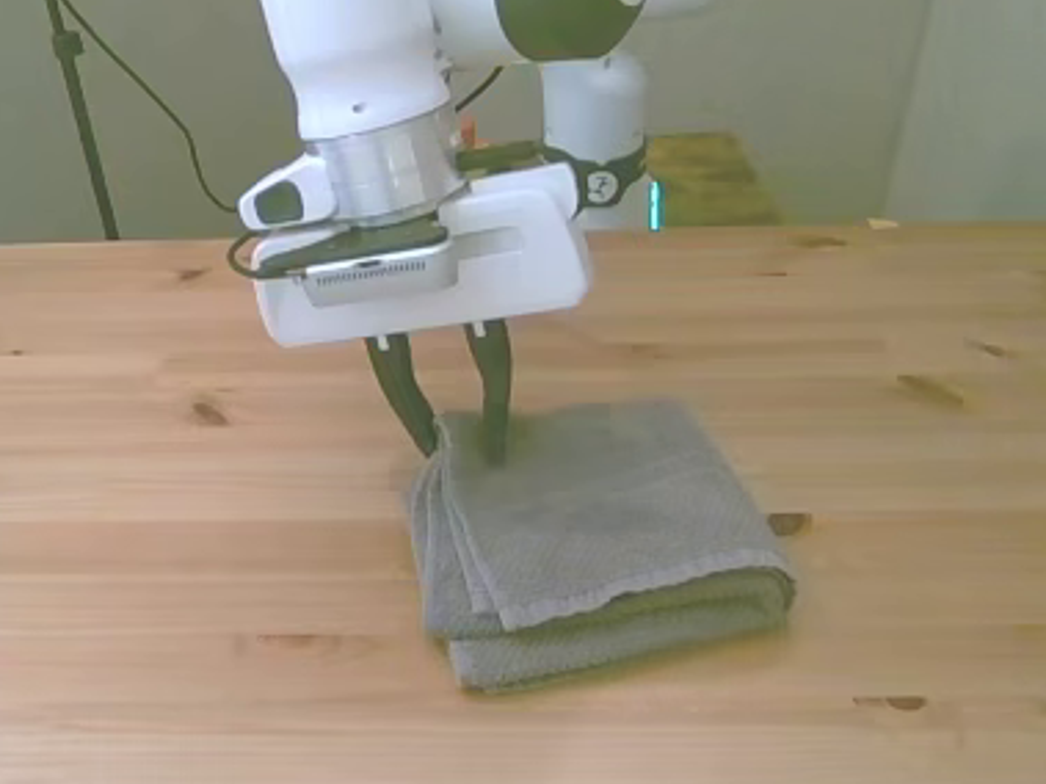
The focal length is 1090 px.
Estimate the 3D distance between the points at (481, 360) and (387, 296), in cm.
6.8
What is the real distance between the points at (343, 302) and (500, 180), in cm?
12.1
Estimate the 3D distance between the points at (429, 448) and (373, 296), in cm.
11.1
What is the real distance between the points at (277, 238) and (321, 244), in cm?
2.6
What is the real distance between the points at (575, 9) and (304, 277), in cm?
21.8
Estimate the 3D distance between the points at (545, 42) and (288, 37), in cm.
13.6
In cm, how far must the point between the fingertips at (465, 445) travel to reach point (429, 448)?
2.3
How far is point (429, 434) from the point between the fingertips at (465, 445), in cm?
2.4
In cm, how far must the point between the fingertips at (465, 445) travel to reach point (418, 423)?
3.5
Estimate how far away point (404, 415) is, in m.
0.676
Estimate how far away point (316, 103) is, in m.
0.579
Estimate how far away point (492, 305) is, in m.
0.623
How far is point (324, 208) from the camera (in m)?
0.601
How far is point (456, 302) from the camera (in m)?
0.627
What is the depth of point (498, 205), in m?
0.597
